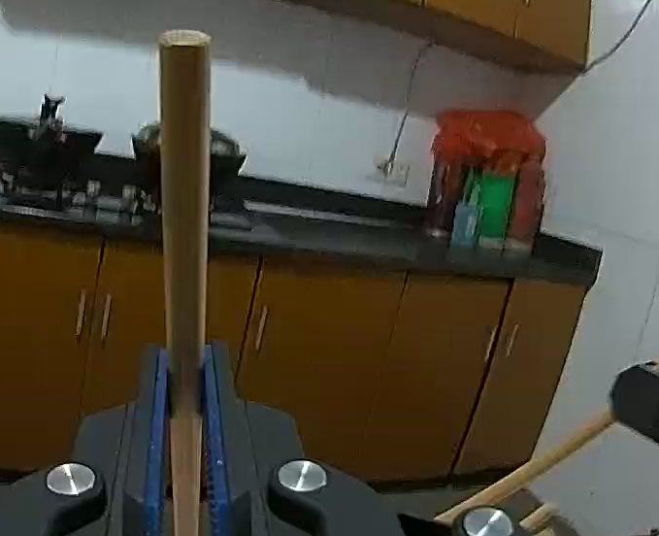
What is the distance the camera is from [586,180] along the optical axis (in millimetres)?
1997

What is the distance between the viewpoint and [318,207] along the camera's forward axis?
207.6cm

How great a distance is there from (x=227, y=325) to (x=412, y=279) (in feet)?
1.718

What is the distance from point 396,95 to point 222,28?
2.226 feet

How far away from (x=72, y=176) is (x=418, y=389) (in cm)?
115.3

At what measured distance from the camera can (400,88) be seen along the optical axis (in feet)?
6.950

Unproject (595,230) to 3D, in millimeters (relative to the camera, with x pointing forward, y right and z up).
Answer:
(1952, 942, 107)

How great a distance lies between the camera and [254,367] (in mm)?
1519

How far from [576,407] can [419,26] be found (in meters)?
1.406

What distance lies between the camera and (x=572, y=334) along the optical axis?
6.459 ft

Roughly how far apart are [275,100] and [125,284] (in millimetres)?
904

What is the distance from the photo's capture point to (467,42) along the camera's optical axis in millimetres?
2027

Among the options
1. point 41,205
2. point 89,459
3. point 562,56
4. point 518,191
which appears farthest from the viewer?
point 518,191

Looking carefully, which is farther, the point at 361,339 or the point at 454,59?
the point at 454,59

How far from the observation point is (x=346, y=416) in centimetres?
167.3

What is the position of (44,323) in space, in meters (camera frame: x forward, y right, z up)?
(1.277, -0.655, -0.141)

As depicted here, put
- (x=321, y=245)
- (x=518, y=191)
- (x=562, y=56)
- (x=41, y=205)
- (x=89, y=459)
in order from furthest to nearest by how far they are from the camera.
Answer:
(x=518, y=191) > (x=562, y=56) > (x=321, y=245) > (x=41, y=205) > (x=89, y=459)

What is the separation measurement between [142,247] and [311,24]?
1.058 meters

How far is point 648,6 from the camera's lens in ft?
5.589

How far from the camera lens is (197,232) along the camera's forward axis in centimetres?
9.2

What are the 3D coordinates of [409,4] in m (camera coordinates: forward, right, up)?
(1.706, 0.274, 0.789)

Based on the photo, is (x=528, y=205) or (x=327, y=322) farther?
(x=528, y=205)
